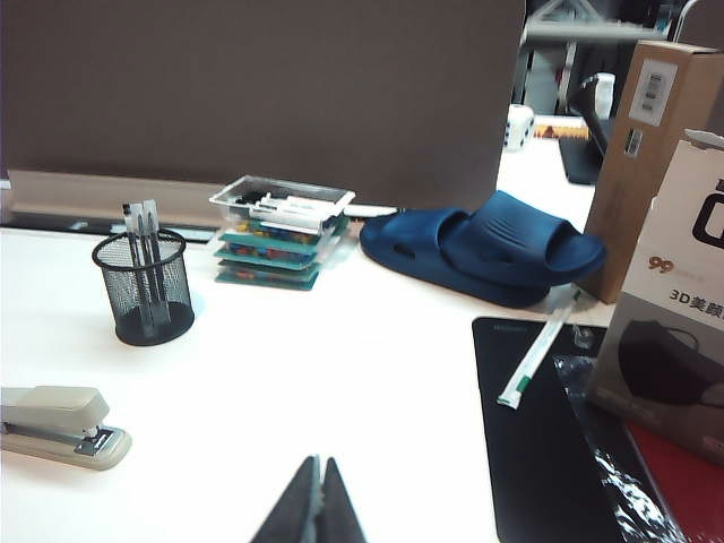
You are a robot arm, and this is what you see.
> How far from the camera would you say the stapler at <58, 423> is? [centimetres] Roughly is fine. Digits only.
40
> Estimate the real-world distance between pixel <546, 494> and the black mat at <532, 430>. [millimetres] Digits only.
65
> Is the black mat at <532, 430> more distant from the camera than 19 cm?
yes
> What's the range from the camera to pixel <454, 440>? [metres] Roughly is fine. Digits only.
0.45
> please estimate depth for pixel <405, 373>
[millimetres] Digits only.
526
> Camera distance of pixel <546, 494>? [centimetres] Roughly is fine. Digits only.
41
